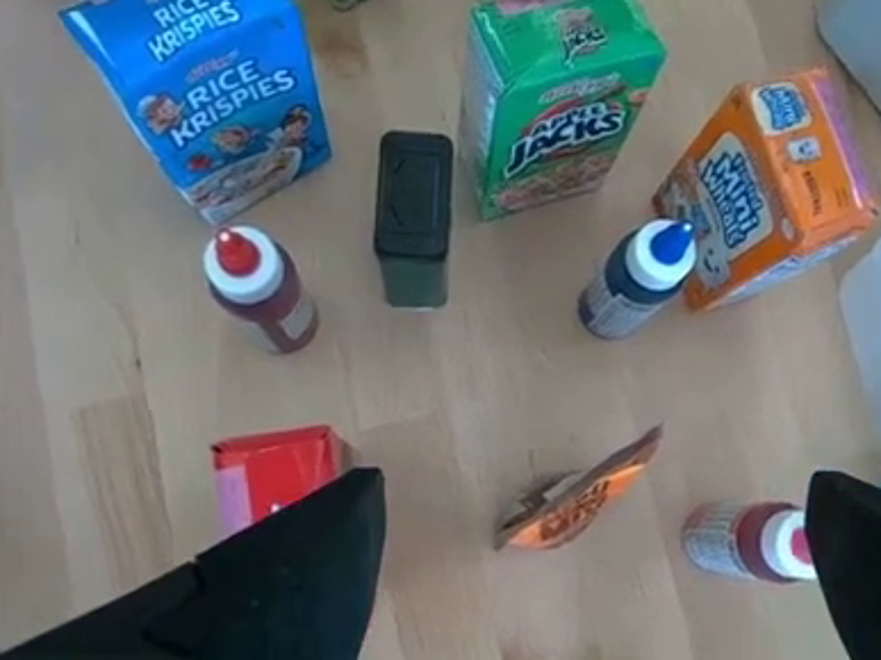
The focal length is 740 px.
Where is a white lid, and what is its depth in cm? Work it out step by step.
Pixel: (246, 287)
Edges: (217, 290), (269, 239)
Span in pixels = √((269 - 217)² + (290 - 239)²) = 73 px
Actual span ≈ 2.8 cm
Distance = focal length · actual span / span in pixels = 740 · 2.8 / 73 = 28.4 cm
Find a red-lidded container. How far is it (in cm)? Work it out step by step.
Pixel: (747, 542)
Edges: (750, 506), (750, 579)
Span in pixels = 579 - 506 = 73 px
Actual span ≈ 3.2 cm
Distance = focal length · actual span / span in pixels = 740 · 3.2 / 73 = 32.4 cm
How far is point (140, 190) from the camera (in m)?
0.378
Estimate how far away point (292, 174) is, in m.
0.380
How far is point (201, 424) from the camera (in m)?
0.362
